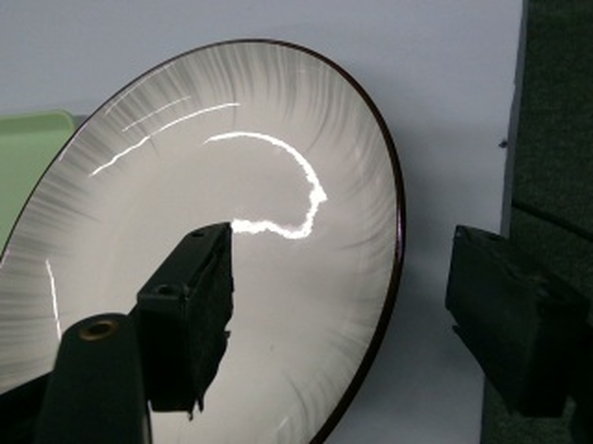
**How far is the surface at column 275, row 272 from where the picture was taken, in cm? Round it. Answer in a sentence.**
Seen from the camera, the surface at column 275, row 272 lies at a depth of 15 cm.

**The surface at column 152, row 56 from the surface at column 113, row 45, distance, in cm? Round it. Answer in a sentence.**
In the real scene, the surface at column 152, row 56 and the surface at column 113, row 45 are separated by 5 cm, point to point.

**distance camera the surface at column 152, row 56
I need it in cm. Round it. Answer in a sentence.**
The camera is separated from the surface at column 152, row 56 by 25 cm.

**Along the viewing direction, how far away is the surface at column 113, row 45, in cm? Round it. Answer in a sentence.**
The surface at column 113, row 45 lies at roughly 27 cm from the camera.

**distance from camera to the surface at column 36, row 267, in cm? Round it. Answer in a sentence.**
The distance from the camera to the surface at column 36, row 267 is 19 cm.

